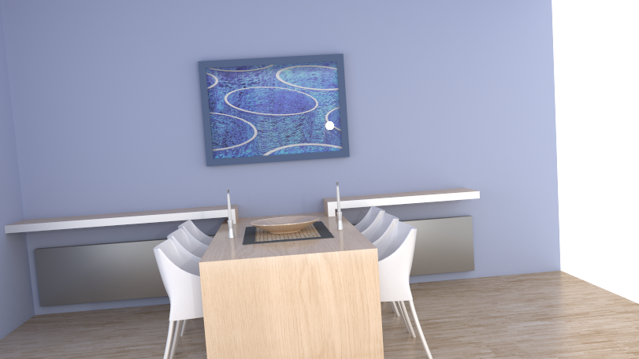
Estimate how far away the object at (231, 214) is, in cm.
483.6
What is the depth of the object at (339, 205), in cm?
490.6
